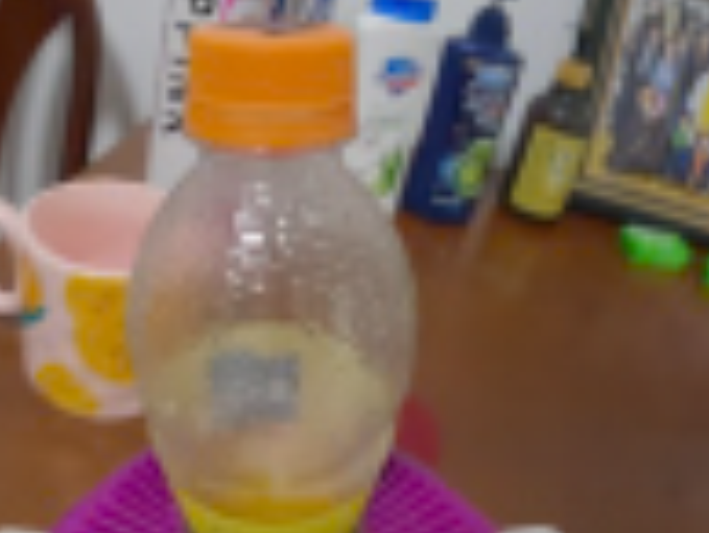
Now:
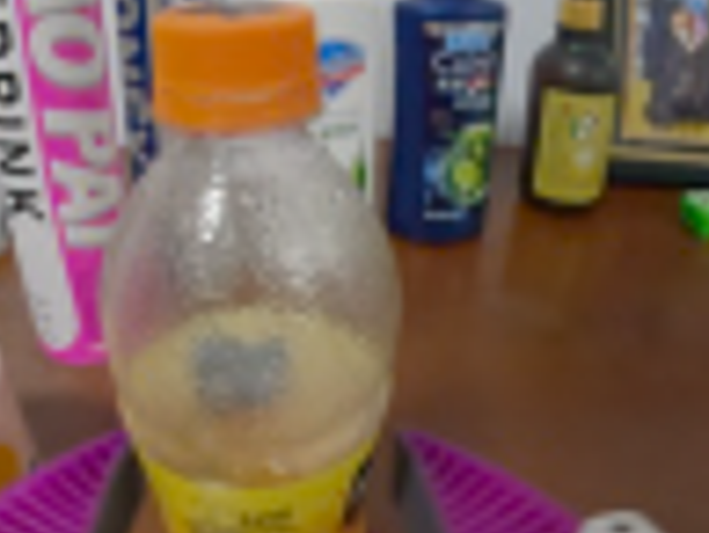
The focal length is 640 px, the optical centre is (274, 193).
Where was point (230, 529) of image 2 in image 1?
moved
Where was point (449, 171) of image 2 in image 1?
[458, 169]
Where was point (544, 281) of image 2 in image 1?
[513, 264]
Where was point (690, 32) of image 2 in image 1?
[652, 105]
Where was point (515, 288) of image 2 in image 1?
[492, 265]
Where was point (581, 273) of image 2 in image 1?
[540, 265]
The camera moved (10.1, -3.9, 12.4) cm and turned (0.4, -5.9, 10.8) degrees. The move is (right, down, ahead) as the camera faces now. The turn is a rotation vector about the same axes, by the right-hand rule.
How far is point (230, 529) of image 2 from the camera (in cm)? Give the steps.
Same point in image 1: it moved, so can't triangulate
Depth by eye: about 11.7 cm
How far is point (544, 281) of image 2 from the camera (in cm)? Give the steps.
Same point in image 1: (513, 264)
Lens distortion: too large to triangulate
Depth by eye: about 41.2 cm
